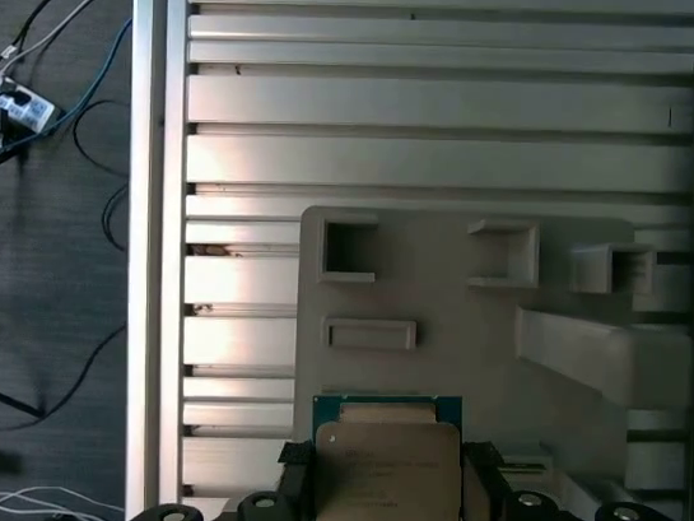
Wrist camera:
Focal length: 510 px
Say whether the point at x=163, y=331 is located less than 440mm from the camera that shot this. Yes or no? Yes
Tell me the distance from the camera to the point at x=441, y=153. (in millimetres) Roughly is fine. Relative to the camera, the point at x=441, y=153 sits at a depth of 330mm.
Range to the point at x=495, y=204 in millimetres? Roughly is fine. The z-distance from the camera to the point at x=495, y=204 is 330mm.
How far off is the point at x=264, y=314 from whoever took this picture in millimetres? Roughly is fine. From the viewpoint of this photo, the point at x=264, y=314 is 330mm away.
